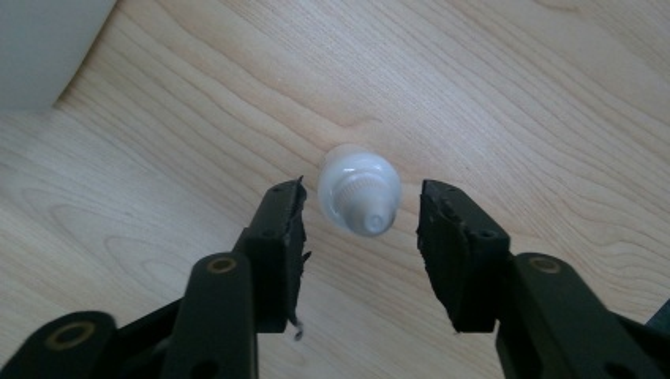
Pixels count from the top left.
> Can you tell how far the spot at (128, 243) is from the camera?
17.3 centimeters
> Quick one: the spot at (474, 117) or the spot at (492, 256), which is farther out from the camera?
The spot at (474, 117)
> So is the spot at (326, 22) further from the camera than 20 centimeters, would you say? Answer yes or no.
No
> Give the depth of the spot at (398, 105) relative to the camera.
16.5 centimeters
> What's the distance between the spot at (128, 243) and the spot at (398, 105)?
15.2 centimeters
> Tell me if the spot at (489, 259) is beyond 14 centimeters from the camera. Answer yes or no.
No
